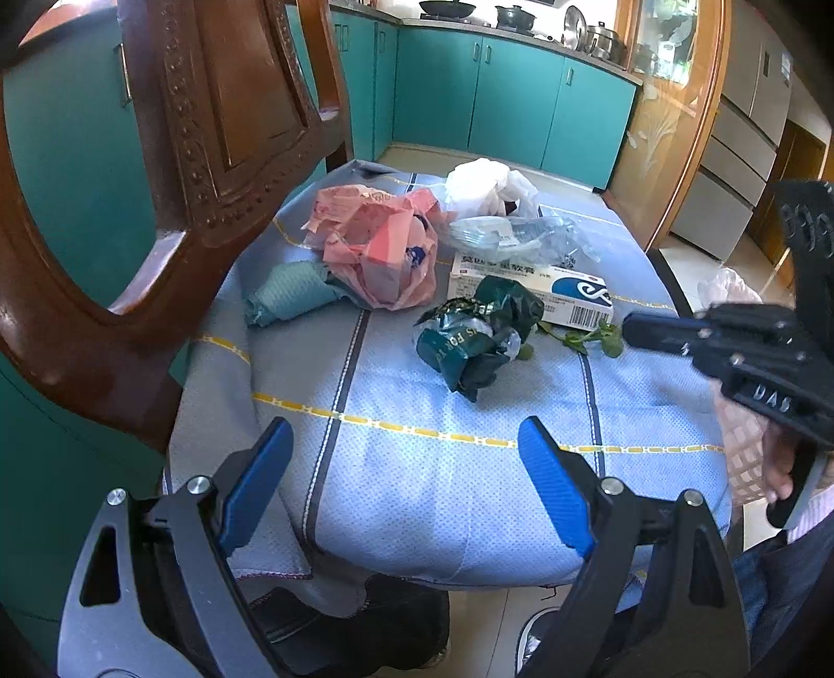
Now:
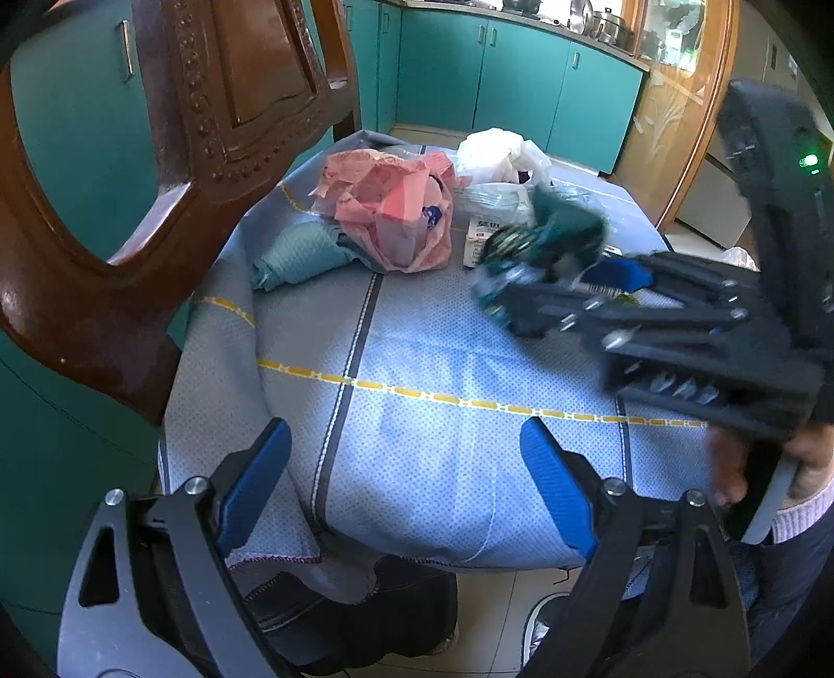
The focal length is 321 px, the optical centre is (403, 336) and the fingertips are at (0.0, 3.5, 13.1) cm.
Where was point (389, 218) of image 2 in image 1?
[374, 261]
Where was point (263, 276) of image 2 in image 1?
[257, 312]
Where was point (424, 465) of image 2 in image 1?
[404, 494]
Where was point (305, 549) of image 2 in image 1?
[297, 567]
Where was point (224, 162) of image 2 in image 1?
[218, 207]
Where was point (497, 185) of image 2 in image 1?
[482, 220]
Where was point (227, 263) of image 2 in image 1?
[223, 301]
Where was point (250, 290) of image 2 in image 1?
[245, 326]
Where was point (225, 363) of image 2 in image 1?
[223, 396]
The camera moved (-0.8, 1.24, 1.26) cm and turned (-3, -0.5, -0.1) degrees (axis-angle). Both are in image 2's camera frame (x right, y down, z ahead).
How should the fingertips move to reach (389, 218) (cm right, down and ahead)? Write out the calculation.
Same point in image 1: (374, 261)
Lens distortion: too large to triangulate
Depth ≈ 17.9 cm
Right of the camera ≈ -0.8 cm
Down from the camera ≈ -6.9 cm
Offset = (right, down, depth) − fingertips = (-0.8, -6.9, 17.9) − (0.0, 3.5, 13.1) = (-0.8, -10.4, 4.8) cm
Is that point where the fingertips would close? no
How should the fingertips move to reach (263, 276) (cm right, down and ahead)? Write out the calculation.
Same point in image 1: (257, 312)
Lens distortion: too large to triangulate
Depth ≈ 19.9 cm
Right of the camera ≈ -9.4 cm
Down from the camera ≈ -4.0 cm
Offset = (right, down, depth) − fingertips = (-9.4, -4.0, 19.9) − (0.0, 3.5, 13.1) = (-9.4, -7.5, 6.8) cm
Is that point where the fingertips would close? no
